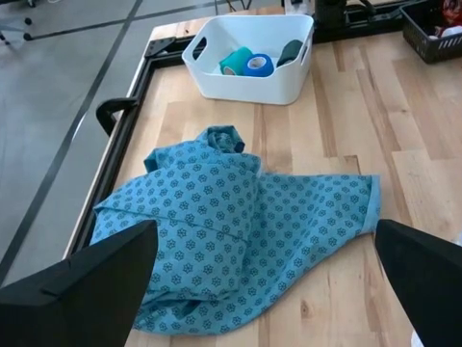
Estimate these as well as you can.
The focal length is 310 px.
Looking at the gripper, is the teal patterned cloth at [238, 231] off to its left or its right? left
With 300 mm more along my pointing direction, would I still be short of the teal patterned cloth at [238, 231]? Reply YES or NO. NO
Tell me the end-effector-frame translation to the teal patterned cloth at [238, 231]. 13 mm to the left, 113 mm down and 195 mm forward
